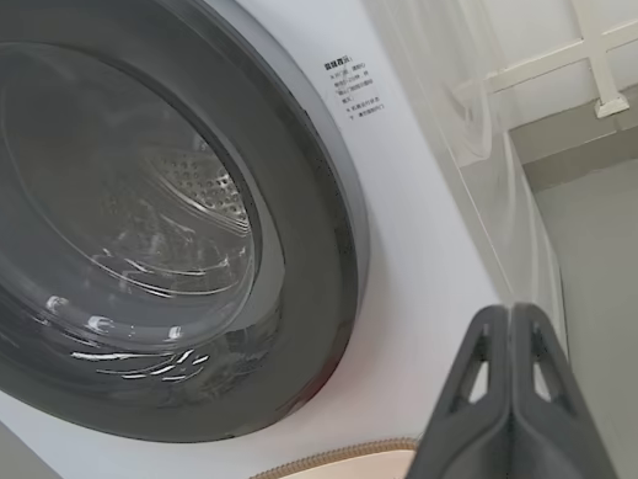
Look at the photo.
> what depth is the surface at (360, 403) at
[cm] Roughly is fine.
62 cm.
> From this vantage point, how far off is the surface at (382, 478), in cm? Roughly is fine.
64 cm.
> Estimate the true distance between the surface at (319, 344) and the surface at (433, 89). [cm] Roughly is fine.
25 cm.
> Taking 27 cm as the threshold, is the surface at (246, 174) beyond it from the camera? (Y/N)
Y.
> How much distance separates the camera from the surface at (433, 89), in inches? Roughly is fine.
21 in.
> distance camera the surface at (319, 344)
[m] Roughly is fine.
0.54 m.
